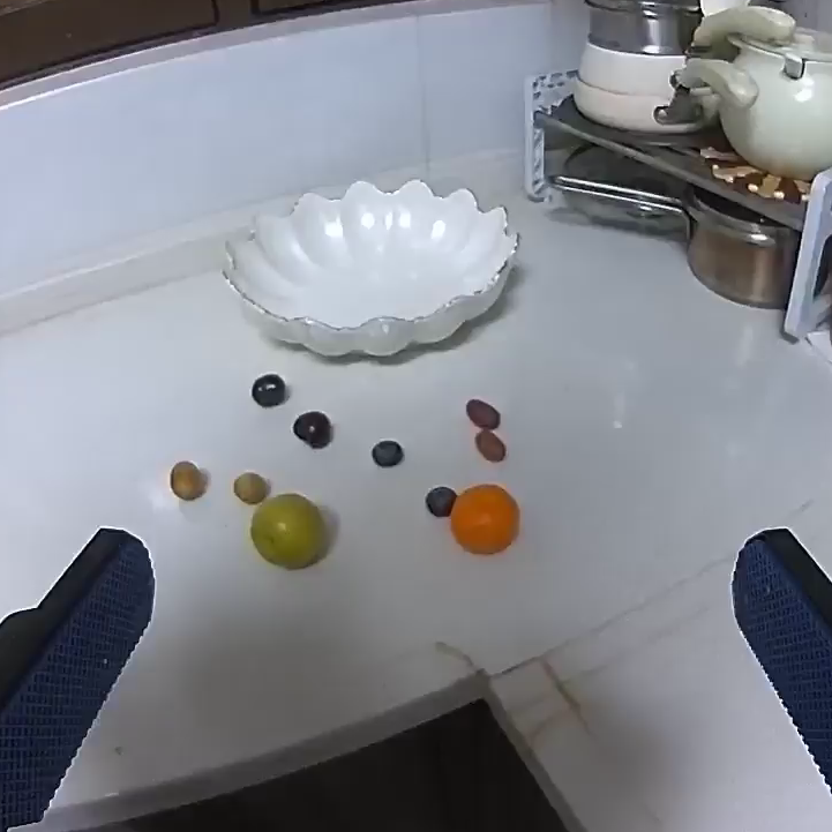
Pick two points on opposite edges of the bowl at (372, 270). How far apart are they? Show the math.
True span ≈ 27.7 cm
Edges: (224, 271), (509, 265)
Apparent span = √((509 - 224)² + (271 - 265)²) = 285 px
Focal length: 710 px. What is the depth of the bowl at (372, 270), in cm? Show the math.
Depth = focal length × true span / apparent span = 710 × 27.7 / 285 = 69.0 cm
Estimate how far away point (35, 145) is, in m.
0.646
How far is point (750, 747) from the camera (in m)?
0.312
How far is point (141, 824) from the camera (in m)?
0.327
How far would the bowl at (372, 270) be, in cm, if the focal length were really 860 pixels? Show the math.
Depth = focal length × true span / apparent span = 860 × 27.7 / 285 = 83.6 cm
